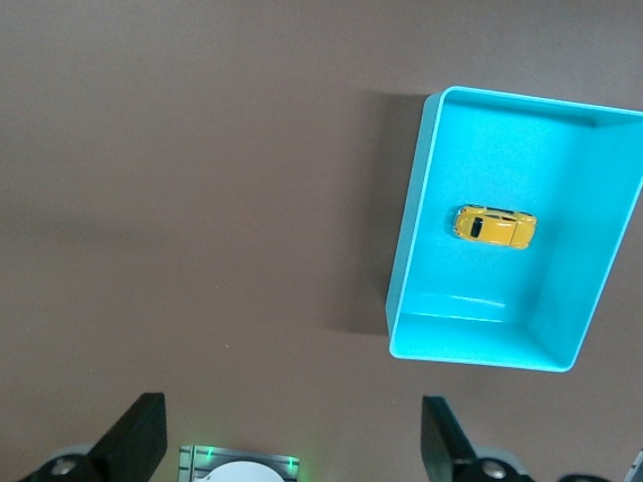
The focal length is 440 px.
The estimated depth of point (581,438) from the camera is 0.707 metres.
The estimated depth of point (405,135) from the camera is 0.545 metres.
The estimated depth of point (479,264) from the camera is 0.605 metres.
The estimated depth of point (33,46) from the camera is 0.508 metres.
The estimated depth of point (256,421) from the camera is 0.688 metres.
